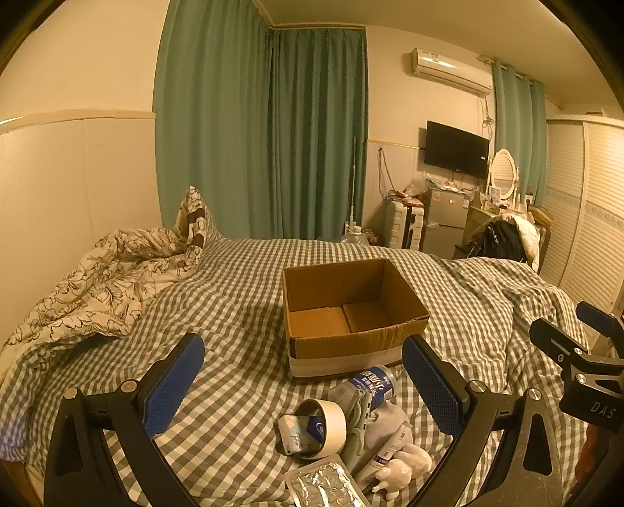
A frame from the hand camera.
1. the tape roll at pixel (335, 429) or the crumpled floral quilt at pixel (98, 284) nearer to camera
In the depth comparison of the tape roll at pixel (335, 429) and the crumpled floral quilt at pixel (98, 284), the closer one is the tape roll.
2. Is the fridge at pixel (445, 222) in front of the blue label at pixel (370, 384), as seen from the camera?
No.
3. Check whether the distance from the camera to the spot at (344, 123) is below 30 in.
No.
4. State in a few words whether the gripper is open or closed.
The gripper is open
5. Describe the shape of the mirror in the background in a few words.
Oval
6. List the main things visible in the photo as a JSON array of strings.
["cardboard box", "checkered bedding", "floral quilt", "roll of tape", "silver blister pack", "green curtains", "air conditioner", "television", "oval mirror", "suitcase", "small fridge", "wardrobe", "gripper jaws"]
